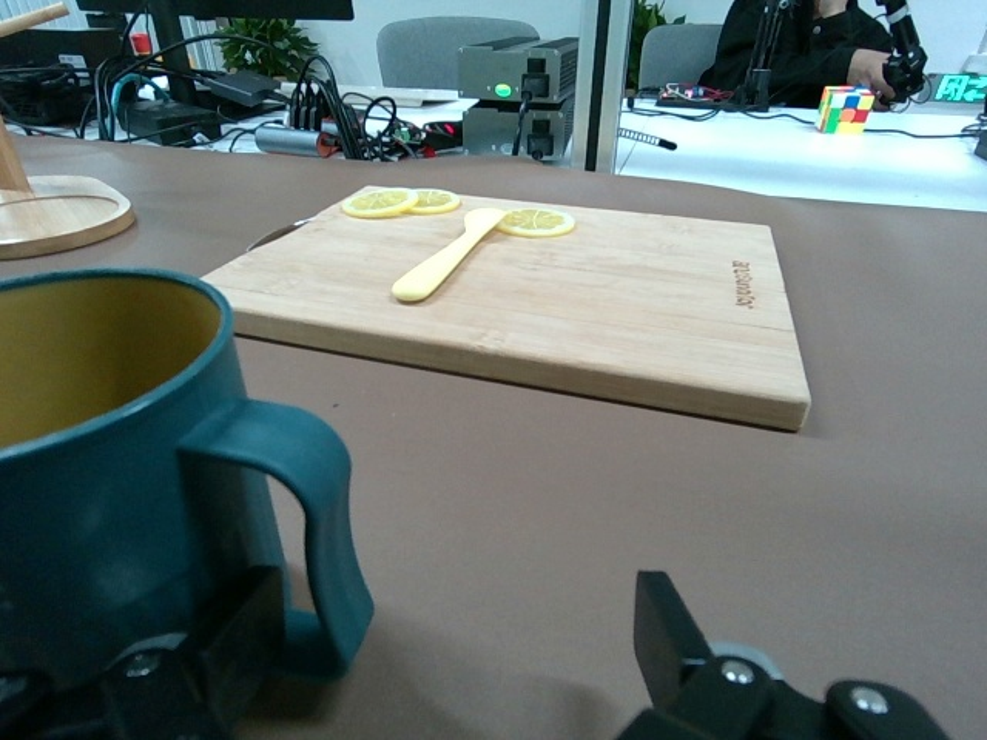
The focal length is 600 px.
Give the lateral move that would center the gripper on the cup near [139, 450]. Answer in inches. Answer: left by 2.1
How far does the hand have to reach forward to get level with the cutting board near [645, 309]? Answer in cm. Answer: 16.6
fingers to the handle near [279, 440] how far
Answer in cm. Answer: 7.6
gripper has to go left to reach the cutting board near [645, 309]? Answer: no
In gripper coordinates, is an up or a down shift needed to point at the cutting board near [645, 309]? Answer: up
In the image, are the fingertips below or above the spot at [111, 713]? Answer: above
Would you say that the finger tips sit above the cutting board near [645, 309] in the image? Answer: no
